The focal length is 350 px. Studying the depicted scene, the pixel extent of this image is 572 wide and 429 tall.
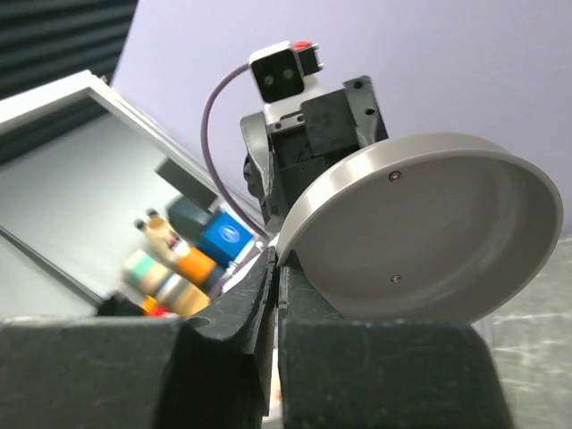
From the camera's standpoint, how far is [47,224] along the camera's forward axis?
2512mm

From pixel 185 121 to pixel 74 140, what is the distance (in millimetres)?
2697

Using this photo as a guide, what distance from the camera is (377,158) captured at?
11.3cm

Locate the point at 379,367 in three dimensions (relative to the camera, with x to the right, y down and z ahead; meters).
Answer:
(0.008, 0.014, 0.031)

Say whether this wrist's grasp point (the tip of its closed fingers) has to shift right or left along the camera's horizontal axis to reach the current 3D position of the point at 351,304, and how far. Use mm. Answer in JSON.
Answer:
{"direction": "right", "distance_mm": 36}

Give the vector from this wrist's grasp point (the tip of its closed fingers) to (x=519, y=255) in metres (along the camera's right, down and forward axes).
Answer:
(0.105, 0.000, 0.003)

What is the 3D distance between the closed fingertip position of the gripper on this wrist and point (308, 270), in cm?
2.0

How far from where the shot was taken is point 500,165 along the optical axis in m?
0.133

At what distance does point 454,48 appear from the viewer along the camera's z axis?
526mm

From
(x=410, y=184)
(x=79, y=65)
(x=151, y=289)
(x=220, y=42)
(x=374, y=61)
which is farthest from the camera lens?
(x=79, y=65)

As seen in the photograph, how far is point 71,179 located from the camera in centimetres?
276.1

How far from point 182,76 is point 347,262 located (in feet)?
2.295

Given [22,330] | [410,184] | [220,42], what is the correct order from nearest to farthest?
[22,330]
[410,184]
[220,42]

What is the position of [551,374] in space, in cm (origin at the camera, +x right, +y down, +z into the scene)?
(33.7, 21.1, 45.2)

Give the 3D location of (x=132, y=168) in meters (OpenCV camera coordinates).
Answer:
(-1.383, -0.381, 3.023)

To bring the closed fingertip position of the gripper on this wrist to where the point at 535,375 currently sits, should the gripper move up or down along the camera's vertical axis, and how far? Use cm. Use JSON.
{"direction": "down", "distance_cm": 20.2}

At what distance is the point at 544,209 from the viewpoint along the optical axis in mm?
134

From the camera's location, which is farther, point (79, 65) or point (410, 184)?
point (79, 65)

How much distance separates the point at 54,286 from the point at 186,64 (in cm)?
226.8

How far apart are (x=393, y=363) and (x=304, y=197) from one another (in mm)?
101

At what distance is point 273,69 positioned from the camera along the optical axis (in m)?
0.298

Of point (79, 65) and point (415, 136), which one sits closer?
point (415, 136)

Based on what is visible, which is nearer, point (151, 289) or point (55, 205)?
point (151, 289)

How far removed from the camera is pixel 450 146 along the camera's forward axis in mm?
110

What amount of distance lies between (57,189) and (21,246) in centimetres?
51.3

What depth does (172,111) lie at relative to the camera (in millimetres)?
803

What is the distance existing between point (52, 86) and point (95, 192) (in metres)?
2.299
